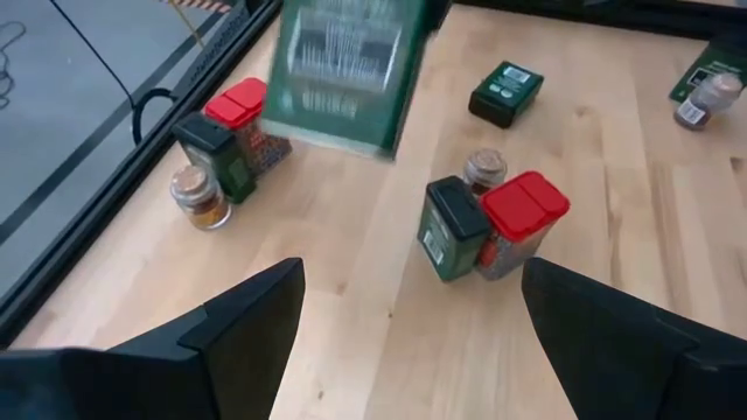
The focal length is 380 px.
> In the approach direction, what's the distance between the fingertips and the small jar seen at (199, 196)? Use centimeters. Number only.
22.9
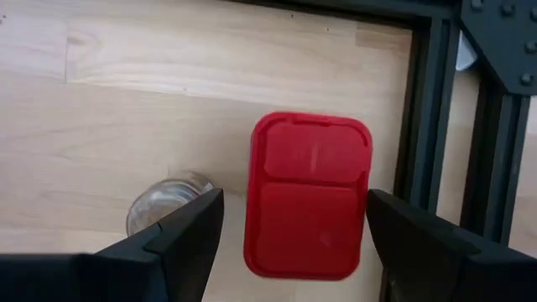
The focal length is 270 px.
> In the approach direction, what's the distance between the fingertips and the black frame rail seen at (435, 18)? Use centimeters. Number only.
9.1
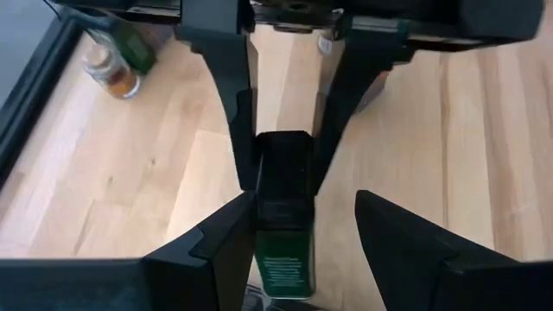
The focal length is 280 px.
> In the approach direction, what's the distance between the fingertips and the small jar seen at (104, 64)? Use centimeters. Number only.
22.8
